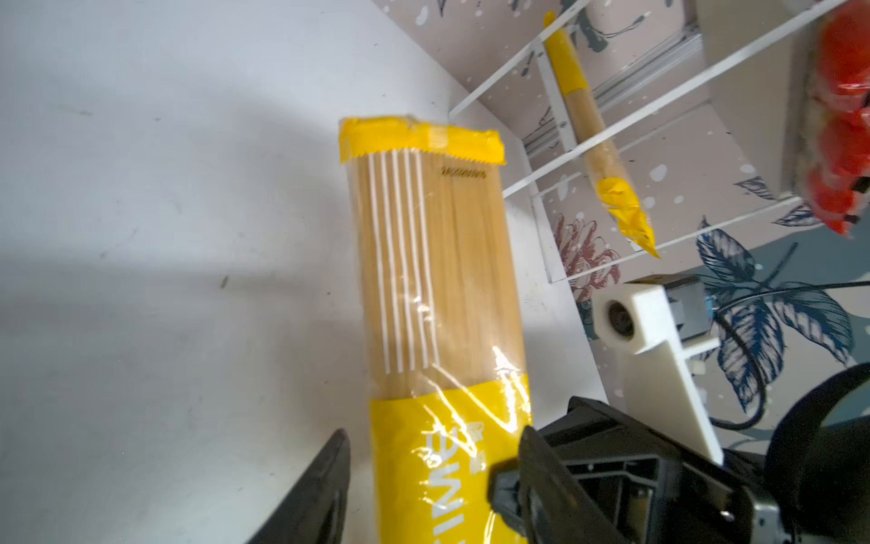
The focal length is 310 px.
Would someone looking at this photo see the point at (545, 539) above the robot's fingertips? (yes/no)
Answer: No
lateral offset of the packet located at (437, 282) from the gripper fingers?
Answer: Right: 0.3 centimeters
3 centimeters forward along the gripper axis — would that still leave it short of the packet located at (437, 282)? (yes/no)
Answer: Yes
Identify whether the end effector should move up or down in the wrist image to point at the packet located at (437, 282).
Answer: Up
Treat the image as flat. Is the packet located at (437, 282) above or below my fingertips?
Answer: Above
